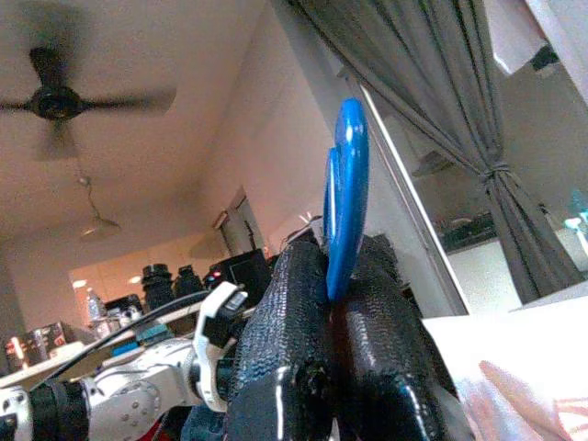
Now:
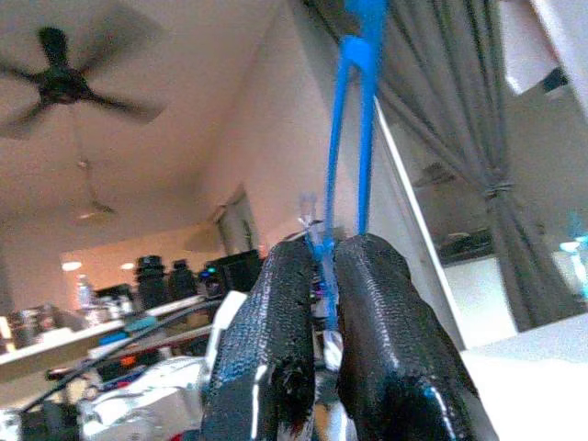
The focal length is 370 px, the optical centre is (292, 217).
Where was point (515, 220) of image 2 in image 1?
[515, 200]
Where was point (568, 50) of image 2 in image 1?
[554, 26]
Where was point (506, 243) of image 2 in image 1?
[508, 224]
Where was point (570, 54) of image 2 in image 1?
[556, 30]
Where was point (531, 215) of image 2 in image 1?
[530, 193]
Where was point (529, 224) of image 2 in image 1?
[529, 203]
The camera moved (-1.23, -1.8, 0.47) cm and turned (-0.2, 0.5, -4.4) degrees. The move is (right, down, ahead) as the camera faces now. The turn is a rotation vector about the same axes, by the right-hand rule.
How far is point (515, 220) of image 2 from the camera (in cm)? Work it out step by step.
Match in image 1: (515, 200)
Lens distortion: small
Without the rotation = (515, 200) rotated by (0.2, -0.5, 4.4) degrees = (511, 216)
Shift in x = 511 − 515 = -4 px, too small to triangulate
Depth ≈ 131.0 cm
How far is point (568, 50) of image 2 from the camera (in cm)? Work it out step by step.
Match in image 1: (554, 26)
Lens distortion: small
Without the rotation = (554, 26) rotated by (0.2, -0.5, 4.4) degrees = (563, 46)
Shift in x = 563 − 568 = -5 px, too small to triangulate
Depth ≈ 121.0 cm
